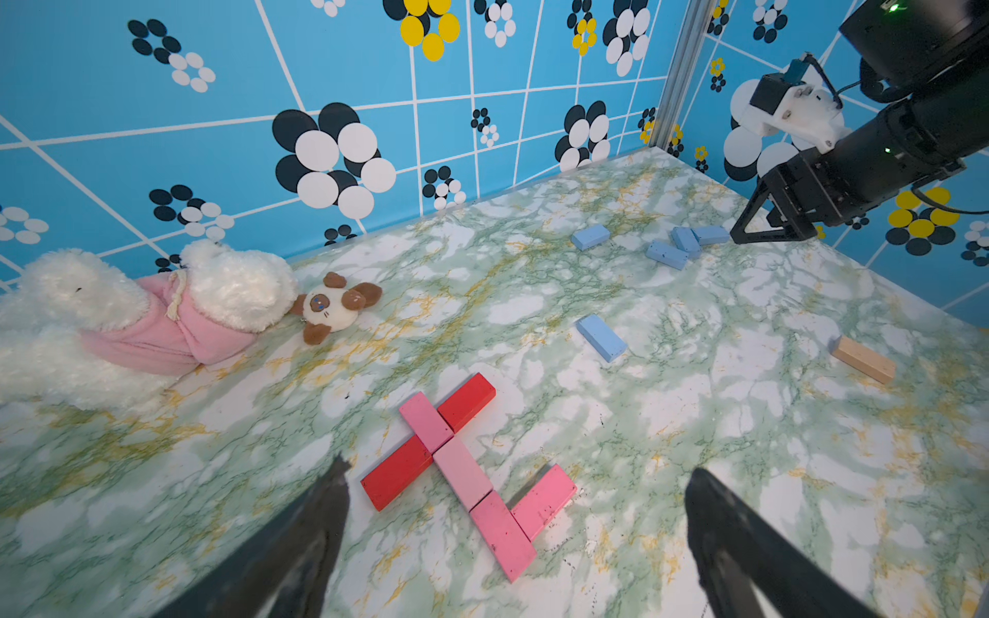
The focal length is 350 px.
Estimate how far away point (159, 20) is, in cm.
35.4
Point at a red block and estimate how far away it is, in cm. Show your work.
Position in the image: (475, 393)
Opposite edges: (446, 421), (488, 382)
Span in pixels = sqrt((488 - 446)**2 + (421 - 382)**2) = 57 px
Real span ~ 6.0 cm
Depth = focal length * real span / span in pixels = 350 * 6.0 / 57 = 36.8 cm
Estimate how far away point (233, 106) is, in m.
0.426
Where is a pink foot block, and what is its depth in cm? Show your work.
Position in the image: (420, 415)
Opposite edges: (409, 400), (443, 444)
Span in pixels = sqrt((443 - 409)**2 + (444 - 400)**2) = 56 px
Real span ~ 5.9 cm
Depth = focal length * real span / span in pixels = 350 * 5.9 / 56 = 36.9 cm
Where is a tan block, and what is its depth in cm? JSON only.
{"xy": [850, 353], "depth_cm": 44.2}
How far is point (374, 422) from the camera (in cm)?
37.6
